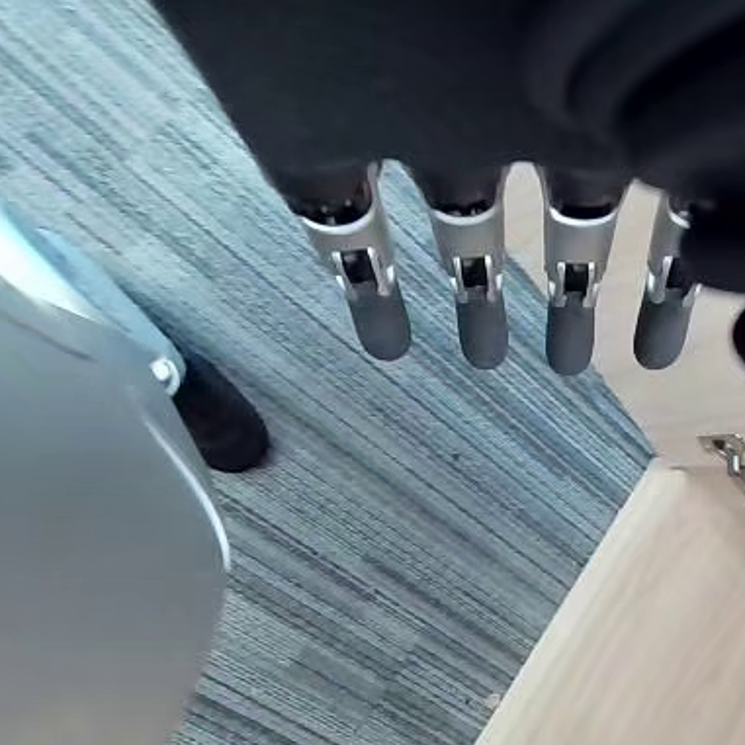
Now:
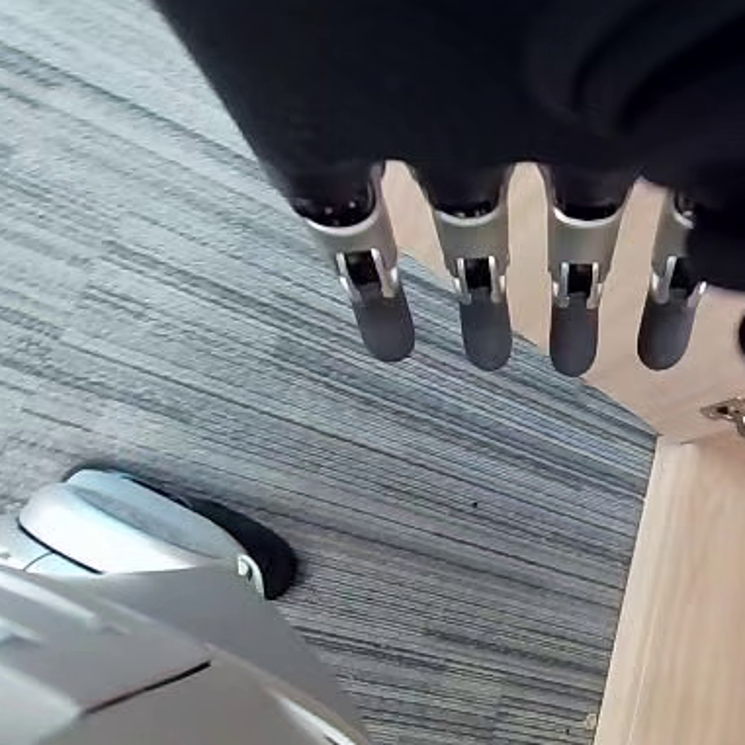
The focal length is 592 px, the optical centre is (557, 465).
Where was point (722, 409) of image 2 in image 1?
[718, 443]
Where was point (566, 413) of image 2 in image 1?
[573, 402]
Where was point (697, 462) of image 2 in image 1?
[680, 490]
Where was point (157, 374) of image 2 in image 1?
[201, 226]
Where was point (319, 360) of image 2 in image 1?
hidden
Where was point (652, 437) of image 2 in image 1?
[648, 454]
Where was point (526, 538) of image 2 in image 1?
[493, 506]
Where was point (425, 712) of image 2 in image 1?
[337, 633]
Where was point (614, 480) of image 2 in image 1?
[598, 482]
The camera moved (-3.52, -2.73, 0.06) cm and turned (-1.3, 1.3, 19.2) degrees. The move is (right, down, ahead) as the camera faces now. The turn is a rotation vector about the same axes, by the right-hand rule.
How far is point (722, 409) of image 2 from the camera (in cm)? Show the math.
Match in image 1: (718, 443)
Lens distortion: small
Corrected for the turn = (718, 443) rotated by (1.3, -1.3, -19.2) degrees = (686, 381)
Shift in x = 686 − 722 = -36 px
Pixels from centre = 686 − 557 = 129 px
Depth = (focal length × move right − pixels from centre × move ahead) ÷ shift = (592 × (-3.52) − 129 × 0.06) ÷ (-36) = (-2083.84 − 7.74) ÷ (-36) = -2091.58 ÷ (-36) = 58.1 cm
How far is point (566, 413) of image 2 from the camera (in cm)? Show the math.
Match in image 1: (573, 402)
Lens distortion: small
Corrected for the turn = (573, 402) rotated by (1.3, -1.3, -19.2) degrees = (536, 389)
Shift in x = 536 − 566 = -30 px
Pixels from centre = 536 − 557 = -21 px
Depth = (focal length × move right − pixels from centre × move ahead) ÷ shift = (592 × (-3.52) − (-21) × 0.06) ÷ (-30) = (-2083.84 − (-1.26)) ÷ (-30) = -2082.58 ÷ (-30) = 69.4 cm
